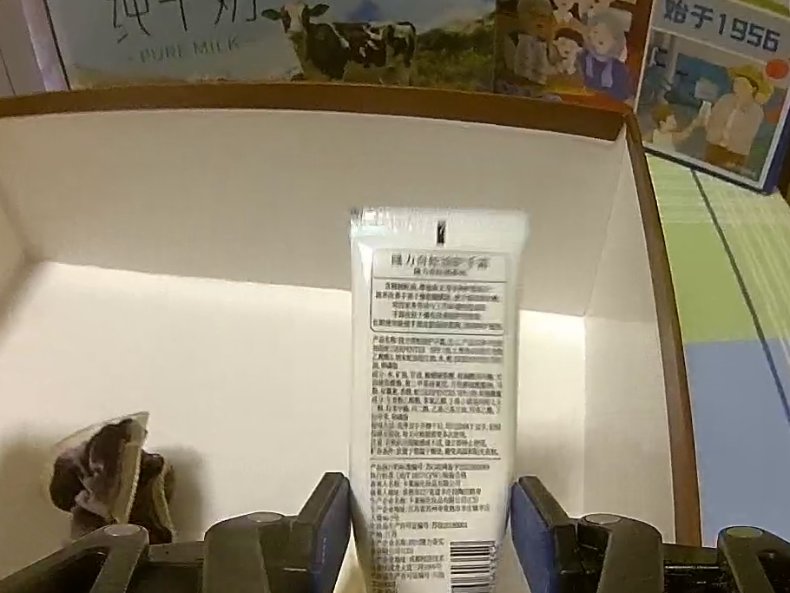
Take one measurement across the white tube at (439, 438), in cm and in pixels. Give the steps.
True size ≈ 3.4 cm
Opposite edges: (352, 436), (514, 440)
Size in pixels = √((514 - 352)² + (440 - 436)²) = 162 px
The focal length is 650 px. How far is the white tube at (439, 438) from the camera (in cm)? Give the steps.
Distance = focal length × true size / size in pixels = 650 × 3.4 / 162 = 13.6 cm
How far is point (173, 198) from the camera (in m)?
0.297
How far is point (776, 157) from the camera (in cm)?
37.5
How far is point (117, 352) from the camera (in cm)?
30.4
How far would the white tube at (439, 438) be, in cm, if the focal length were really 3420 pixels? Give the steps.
Distance = focal length × true size / size in pixels = 3420 × 3.4 / 162 = 71.8 cm
